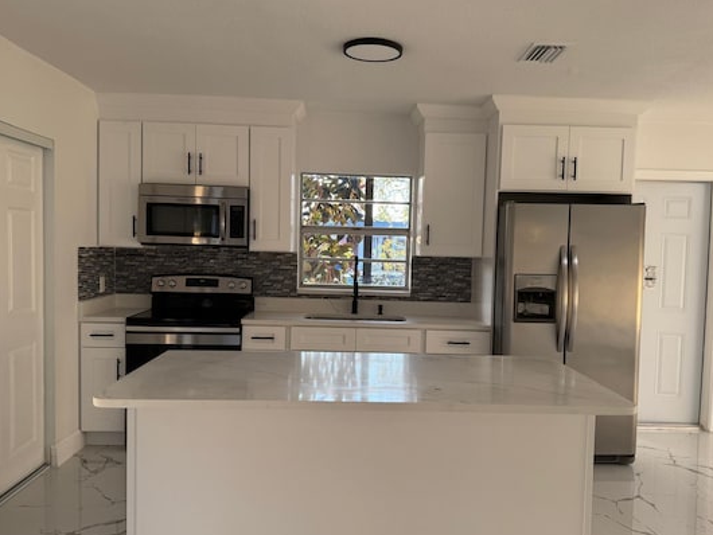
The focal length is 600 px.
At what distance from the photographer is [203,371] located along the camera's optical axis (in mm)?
2254

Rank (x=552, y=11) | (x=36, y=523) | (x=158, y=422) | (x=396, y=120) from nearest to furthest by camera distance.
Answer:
(x=158, y=422), (x=552, y=11), (x=36, y=523), (x=396, y=120)

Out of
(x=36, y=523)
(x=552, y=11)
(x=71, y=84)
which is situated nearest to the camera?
(x=552, y=11)

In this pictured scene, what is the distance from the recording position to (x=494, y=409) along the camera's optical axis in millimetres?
1930

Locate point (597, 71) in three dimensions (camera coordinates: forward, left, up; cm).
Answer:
(323, -131, 106)

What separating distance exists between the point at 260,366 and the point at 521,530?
1143 mm

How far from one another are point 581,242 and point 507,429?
1.95 meters

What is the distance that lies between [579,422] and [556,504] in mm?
310

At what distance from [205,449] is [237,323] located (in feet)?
6.50

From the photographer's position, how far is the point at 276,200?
4189 millimetres

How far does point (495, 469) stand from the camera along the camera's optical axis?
211cm

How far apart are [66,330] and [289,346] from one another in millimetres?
1388

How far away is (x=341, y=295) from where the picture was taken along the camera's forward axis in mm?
4605

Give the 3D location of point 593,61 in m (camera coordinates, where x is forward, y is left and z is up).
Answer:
(3.05, -1.22, 1.06)

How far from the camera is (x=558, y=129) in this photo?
3.91 meters

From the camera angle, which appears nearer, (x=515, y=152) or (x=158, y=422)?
(x=158, y=422)

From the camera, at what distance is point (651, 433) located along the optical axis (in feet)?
14.6

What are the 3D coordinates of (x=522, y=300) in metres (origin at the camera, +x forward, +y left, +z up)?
(3.71, -1.04, -0.21)

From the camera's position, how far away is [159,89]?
388 centimetres

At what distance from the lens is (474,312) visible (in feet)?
14.7

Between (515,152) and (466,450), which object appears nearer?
(466,450)

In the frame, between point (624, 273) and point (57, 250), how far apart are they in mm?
3454

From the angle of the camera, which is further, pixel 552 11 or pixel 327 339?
pixel 327 339
